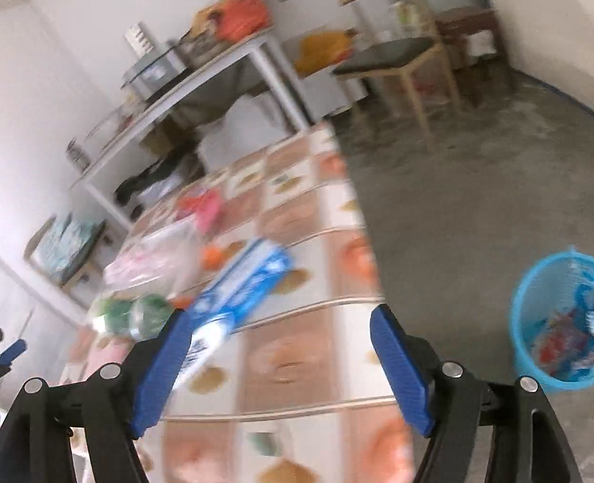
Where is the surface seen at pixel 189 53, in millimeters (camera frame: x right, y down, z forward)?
(-437, -785, 985)

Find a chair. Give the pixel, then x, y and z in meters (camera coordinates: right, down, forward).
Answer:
(397, 60), at (0.384, -0.665, 0.899)

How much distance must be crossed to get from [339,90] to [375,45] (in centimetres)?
52.4

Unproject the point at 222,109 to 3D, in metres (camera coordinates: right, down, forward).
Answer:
(-0.509, -0.916, 1.853)

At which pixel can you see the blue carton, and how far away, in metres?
[239,290], 0.292 metres

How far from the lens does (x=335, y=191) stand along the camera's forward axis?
388 millimetres

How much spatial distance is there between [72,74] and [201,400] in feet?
9.433

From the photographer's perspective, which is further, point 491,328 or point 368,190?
point 368,190

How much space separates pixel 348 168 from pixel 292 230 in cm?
102.9

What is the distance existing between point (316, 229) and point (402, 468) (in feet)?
0.875

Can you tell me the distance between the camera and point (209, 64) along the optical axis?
849 mm

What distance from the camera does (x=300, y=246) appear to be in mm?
336

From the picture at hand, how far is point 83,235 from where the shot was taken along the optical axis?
4.542ft

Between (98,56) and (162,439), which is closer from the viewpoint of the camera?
(162,439)

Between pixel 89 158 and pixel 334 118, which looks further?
pixel 334 118

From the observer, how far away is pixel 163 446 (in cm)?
22.0

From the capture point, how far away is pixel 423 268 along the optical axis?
77.3 cm

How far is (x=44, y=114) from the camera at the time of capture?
1.440m

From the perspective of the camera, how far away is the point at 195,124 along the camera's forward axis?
7.055 ft

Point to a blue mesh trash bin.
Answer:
(569,323)
